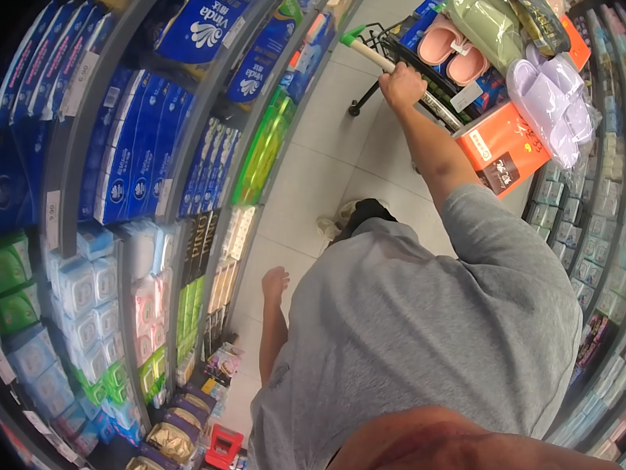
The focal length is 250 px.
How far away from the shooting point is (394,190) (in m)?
1.30

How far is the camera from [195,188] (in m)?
0.72

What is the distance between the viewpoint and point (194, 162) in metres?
0.65

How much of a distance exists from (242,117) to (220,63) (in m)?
0.36

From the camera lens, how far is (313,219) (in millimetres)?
1425

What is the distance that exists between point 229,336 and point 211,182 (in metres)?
1.19

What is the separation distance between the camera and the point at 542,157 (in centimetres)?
33.2

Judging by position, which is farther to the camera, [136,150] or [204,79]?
[204,79]

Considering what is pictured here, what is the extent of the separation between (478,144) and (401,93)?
0.19 metres

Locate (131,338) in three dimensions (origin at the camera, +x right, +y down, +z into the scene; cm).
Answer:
(-54.2, 29.4, 52.9)

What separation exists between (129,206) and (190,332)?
0.84 metres

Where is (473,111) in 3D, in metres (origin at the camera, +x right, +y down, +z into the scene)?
(0.386, -0.311, 0.450)

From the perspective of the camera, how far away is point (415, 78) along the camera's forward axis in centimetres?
41.5

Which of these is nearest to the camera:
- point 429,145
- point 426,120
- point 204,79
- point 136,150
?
point 429,145

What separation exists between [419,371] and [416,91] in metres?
0.51

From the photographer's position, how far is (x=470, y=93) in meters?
0.41

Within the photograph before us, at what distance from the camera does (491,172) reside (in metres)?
0.38

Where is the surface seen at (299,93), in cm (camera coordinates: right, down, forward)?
(-7.9, -73.0, 112.0)

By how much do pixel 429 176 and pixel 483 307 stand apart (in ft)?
0.79

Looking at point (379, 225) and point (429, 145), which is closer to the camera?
point (429, 145)

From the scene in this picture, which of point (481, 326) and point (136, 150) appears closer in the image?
point (481, 326)

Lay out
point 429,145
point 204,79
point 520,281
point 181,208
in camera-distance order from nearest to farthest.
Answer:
point 520,281 < point 429,145 < point 204,79 < point 181,208

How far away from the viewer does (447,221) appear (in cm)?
26.2
